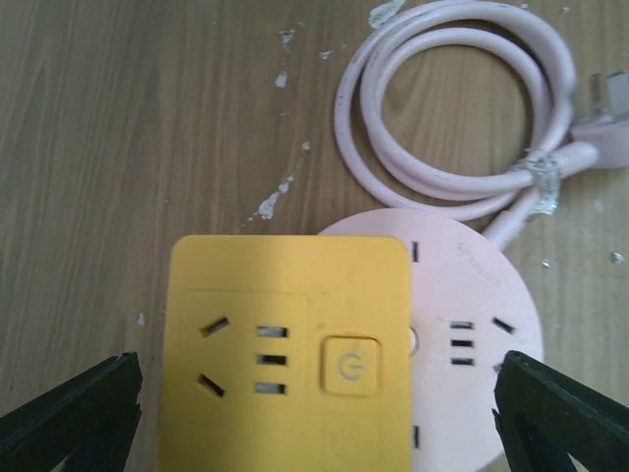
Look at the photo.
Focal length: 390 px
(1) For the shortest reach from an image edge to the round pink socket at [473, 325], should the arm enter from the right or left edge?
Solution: Right
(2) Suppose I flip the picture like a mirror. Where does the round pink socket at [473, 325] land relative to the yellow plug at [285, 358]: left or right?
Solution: Left
